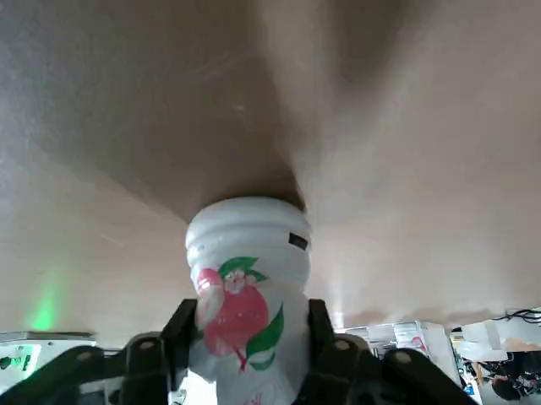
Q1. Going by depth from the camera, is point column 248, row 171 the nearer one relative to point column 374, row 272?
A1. yes

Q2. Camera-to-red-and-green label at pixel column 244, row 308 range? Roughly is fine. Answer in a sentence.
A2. From where the picture was taken, the red-and-green label at pixel column 244, row 308 is about 123 mm away.

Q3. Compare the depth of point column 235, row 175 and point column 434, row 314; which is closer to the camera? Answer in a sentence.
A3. In this photo, of point column 235, row 175 and point column 434, row 314, the one closer to the camera is point column 235, row 175.

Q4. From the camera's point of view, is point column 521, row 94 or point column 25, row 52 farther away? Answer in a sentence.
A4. Between point column 25, row 52 and point column 521, row 94, the greater distance from the camera belongs to point column 521, row 94.

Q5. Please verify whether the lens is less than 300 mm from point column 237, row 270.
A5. yes

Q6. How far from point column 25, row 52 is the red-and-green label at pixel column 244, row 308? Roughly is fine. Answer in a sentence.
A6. Taking depth into account, the red-and-green label at pixel column 244, row 308 and point column 25, row 52 are 100 mm apart.

